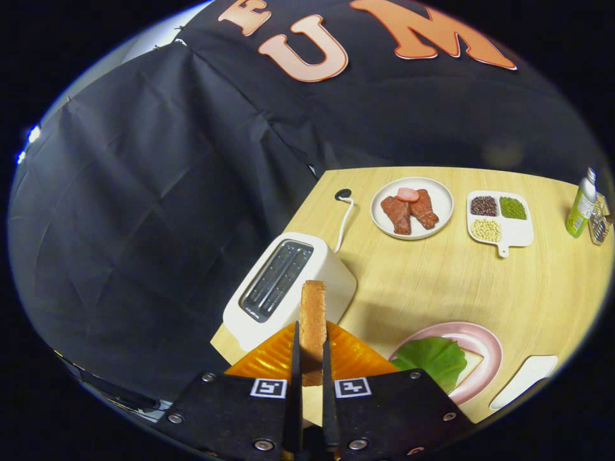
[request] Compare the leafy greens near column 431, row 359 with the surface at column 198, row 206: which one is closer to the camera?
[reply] the leafy greens near column 431, row 359
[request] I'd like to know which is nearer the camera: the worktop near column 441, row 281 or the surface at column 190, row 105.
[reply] the worktop near column 441, row 281
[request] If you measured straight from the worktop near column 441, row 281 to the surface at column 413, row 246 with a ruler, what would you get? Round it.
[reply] 11 centimeters
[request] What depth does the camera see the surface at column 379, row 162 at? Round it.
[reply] 81 centimeters
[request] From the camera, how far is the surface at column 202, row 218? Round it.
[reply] 77 centimeters
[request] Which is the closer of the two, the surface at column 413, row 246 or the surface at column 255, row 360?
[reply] the surface at column 255, row 360
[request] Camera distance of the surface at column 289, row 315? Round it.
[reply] 25 centimeters
